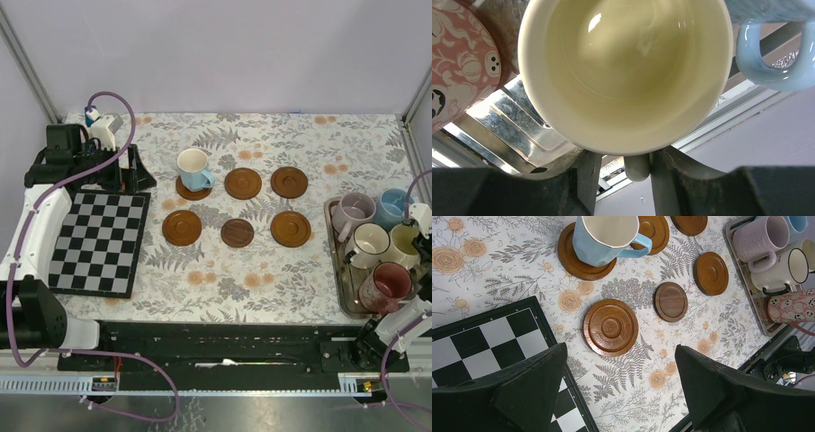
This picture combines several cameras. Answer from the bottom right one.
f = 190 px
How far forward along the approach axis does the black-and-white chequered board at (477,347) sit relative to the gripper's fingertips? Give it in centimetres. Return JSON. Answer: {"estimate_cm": 7.0}
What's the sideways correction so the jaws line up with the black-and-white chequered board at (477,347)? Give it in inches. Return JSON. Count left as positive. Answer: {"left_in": 8.1}
